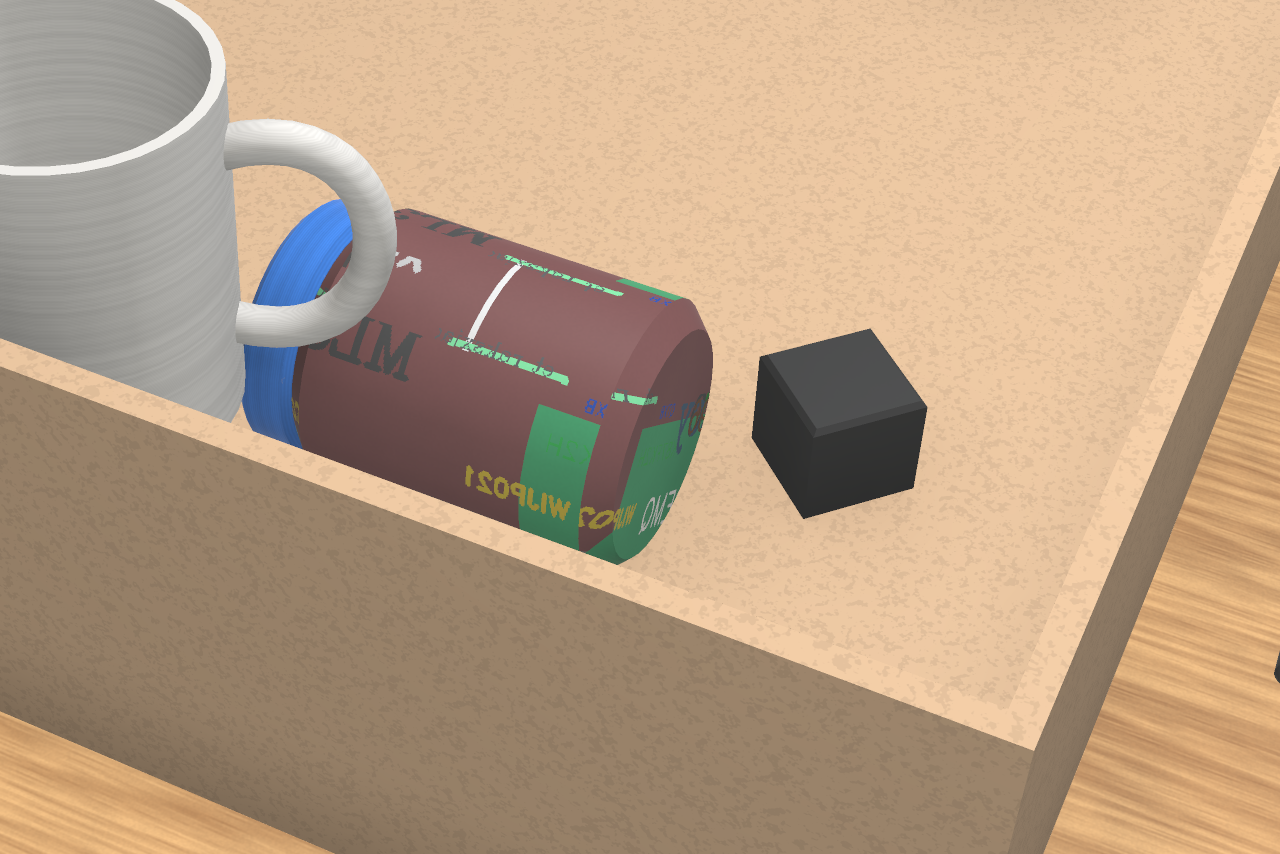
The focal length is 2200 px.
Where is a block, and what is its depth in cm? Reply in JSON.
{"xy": [838, 422], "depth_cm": 55.0}
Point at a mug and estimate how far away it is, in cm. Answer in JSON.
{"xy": [155, 209], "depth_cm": 46.0}
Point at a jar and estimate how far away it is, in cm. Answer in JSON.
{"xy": [492, 380], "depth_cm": 51.2}
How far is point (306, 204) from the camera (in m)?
0.656
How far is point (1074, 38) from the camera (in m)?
0.735
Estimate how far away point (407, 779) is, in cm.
46.1
